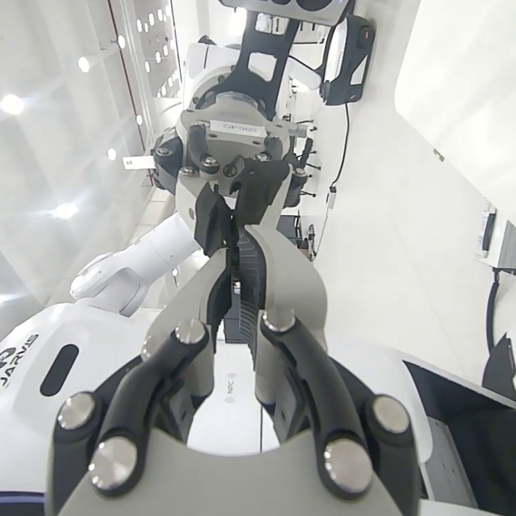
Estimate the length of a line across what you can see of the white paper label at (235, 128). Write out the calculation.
Actual size ≈ 3.5 cm
Edges: (210, 125), (266, 133)
Size in the image = √((266 - 210)² + (133 - 125)²) = 57 px
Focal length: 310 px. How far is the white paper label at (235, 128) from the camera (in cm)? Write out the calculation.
Distance = focal length × actual size / size in the image = 310 × 3.5 / 57 = 19.0 cm
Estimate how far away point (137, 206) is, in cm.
701.6
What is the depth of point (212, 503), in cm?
5.4
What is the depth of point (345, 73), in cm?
268.5
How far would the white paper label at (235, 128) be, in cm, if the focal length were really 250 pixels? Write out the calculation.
Distance = focal length × actual size / size in the image = 250 × 3.5 / 57 = 15.4 cm
